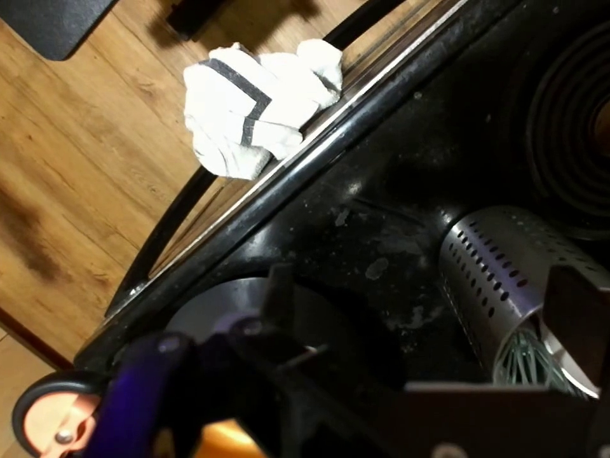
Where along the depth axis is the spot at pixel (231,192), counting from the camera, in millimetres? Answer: 528 mm.
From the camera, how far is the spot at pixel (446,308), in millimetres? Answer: 497 mm.
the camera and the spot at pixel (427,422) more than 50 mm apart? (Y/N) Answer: Y.
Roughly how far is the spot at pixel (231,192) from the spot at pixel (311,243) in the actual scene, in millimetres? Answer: 116 mm.
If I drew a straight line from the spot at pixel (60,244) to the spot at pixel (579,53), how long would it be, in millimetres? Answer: 1560 mm.
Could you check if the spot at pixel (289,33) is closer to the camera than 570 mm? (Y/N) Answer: N.
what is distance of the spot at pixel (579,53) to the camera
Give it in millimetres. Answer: 404 mm.
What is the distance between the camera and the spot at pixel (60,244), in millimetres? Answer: 1554 mm.
